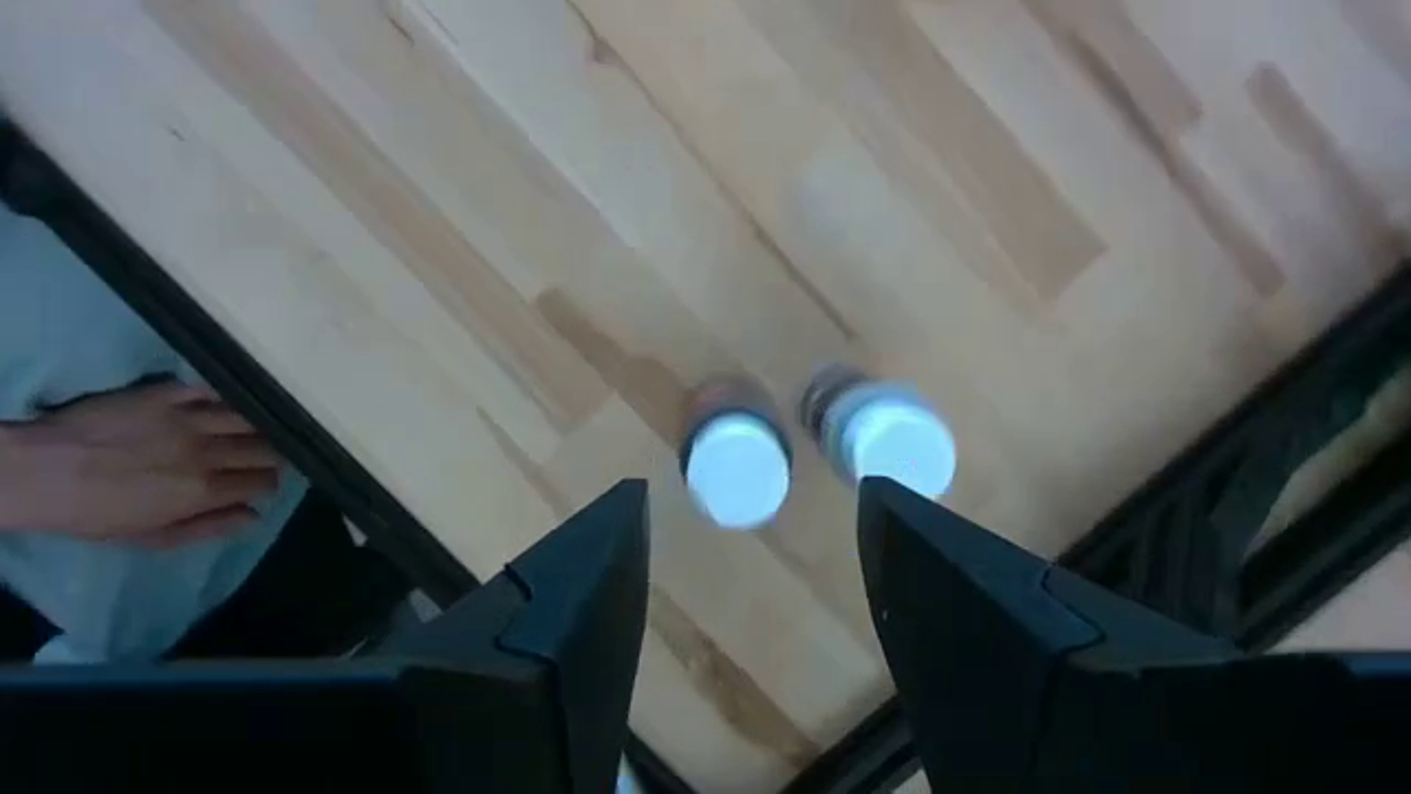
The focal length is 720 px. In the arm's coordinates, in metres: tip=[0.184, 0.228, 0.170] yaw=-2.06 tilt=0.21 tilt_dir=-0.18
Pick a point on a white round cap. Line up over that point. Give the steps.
White round cap: pixel (898, 442)
Where the gripper would land: (761, 409)
Error right in the image: about 0.036 m
Error up in the image: about -0.007 m
Image right, in the arm's axes = (cos(yaw), sin(yaw)) = (cos(-2.06), sin(-2.06)) = (-0.470, -0.883)
Image up, in the arm's axes = (-sin(yaw), cos(yaw)) = (0.883, -0.470)
Move = error right * image right + error up * image up = 0.036 * (-0.470, -0.883) + (-0.007) * (0.883, -0.470) = (-0.023, -0.028) m
Goal = tip + move = (0.184, 0.228) + (-0.023, -0.028) = (0.161, 0.200) m
Length of the move = sqrt((-0.023)^2 + (-0.028)^2) = 0.036 m
Lined up before moving (within 0.02 m)? 0.036 >= 0.02, so no
